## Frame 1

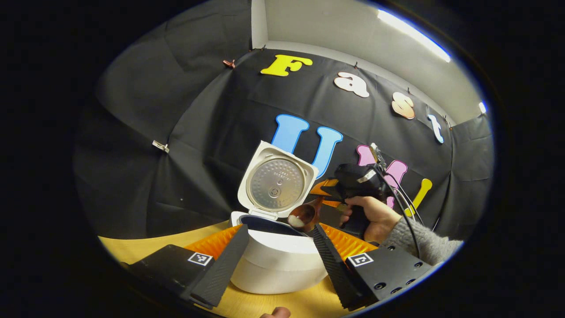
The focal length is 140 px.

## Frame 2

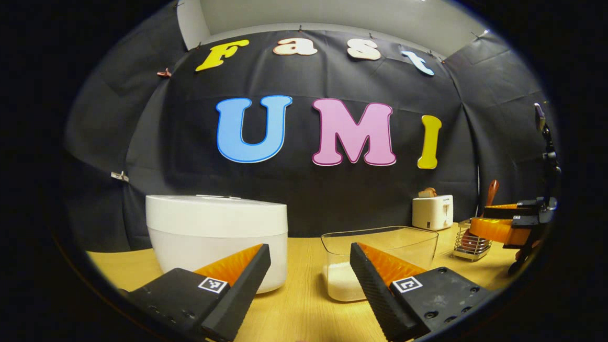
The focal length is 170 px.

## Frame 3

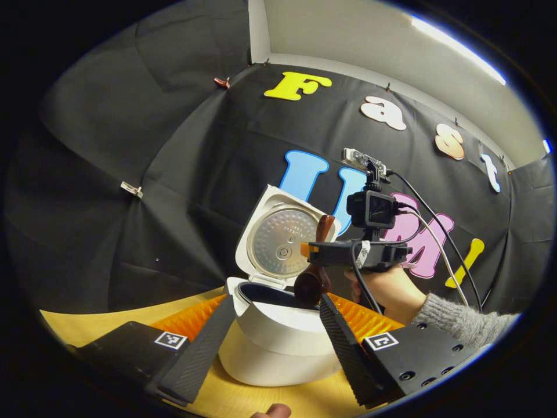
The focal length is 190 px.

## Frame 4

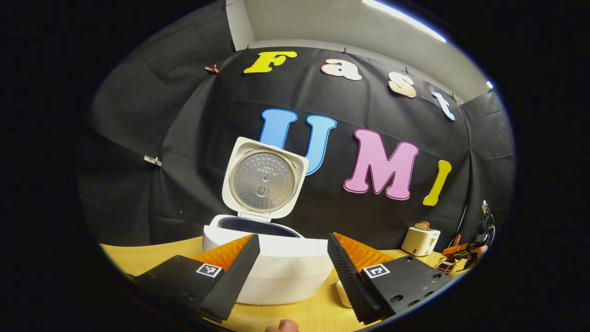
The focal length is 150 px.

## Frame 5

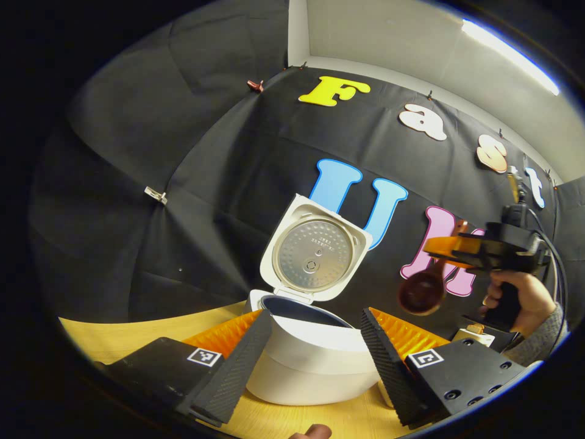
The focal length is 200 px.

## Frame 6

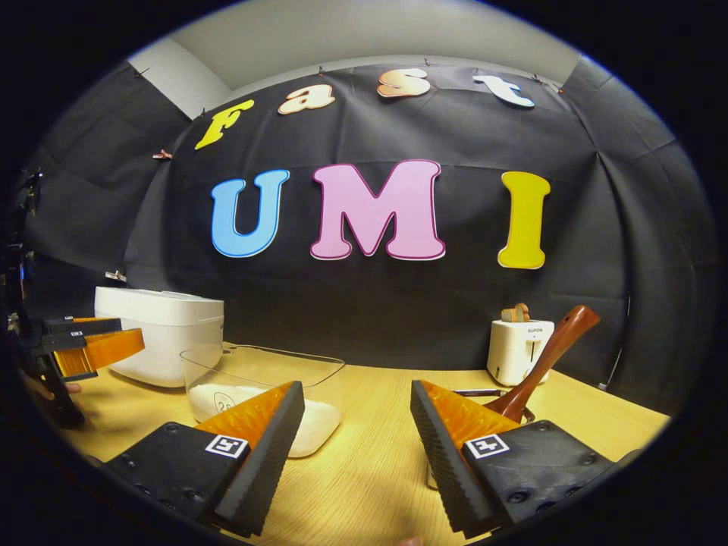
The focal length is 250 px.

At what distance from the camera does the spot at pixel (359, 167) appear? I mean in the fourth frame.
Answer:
567 mm
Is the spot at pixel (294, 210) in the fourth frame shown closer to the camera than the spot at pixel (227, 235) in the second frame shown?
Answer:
no
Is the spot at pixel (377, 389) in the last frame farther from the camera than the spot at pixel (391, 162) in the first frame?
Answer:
no
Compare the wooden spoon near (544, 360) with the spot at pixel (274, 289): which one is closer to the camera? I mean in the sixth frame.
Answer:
the wooden spoon near (544, 360)
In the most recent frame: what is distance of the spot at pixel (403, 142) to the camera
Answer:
606 mm
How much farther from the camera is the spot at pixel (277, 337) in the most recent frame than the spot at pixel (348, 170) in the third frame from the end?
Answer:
113 mm
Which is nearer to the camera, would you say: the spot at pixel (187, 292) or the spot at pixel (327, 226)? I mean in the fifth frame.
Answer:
the spot at pixel (327, 226)
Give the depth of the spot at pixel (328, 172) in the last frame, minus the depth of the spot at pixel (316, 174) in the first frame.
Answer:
152 mm
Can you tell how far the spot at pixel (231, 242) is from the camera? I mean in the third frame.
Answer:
660 mm
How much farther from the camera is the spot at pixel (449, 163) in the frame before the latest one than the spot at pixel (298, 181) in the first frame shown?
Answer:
85 mm
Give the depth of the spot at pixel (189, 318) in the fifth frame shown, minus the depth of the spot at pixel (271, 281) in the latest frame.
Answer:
-346 mm
